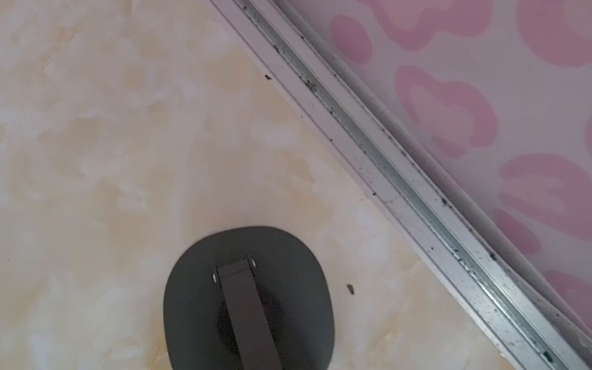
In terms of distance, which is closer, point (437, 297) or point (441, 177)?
point (437, 297)

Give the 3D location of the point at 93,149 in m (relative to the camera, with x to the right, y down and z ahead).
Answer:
(-0.106, -0.017, 0.215)

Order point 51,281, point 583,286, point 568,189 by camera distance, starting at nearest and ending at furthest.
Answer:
point 51,281, point 568,189, point 583,286

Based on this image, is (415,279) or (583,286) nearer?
(415,279)

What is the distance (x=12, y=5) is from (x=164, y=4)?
83mm

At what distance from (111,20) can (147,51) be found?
0.085 feet

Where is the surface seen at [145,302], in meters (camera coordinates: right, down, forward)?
(-0.075, 0.054, 0.212)

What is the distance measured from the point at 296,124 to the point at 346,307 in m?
0.090

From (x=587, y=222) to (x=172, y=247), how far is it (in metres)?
0.201

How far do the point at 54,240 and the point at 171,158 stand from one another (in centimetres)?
7.0

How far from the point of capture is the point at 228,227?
0.222 meters

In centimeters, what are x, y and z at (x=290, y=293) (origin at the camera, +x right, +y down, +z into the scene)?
(-0.4, 4.8, 21.6)

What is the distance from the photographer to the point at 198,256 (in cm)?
21.6

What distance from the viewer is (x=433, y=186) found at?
0.289 metres

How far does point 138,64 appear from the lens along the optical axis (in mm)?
224

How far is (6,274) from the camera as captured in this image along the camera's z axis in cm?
20.2

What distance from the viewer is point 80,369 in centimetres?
20.4

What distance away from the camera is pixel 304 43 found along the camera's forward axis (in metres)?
0.287

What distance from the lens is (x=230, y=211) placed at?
0.223 metres

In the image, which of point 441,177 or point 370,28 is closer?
point 370,28

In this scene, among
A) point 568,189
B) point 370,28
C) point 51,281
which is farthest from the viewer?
point 370,28

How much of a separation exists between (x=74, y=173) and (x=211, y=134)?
0.073 meters

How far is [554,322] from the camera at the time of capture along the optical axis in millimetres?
298
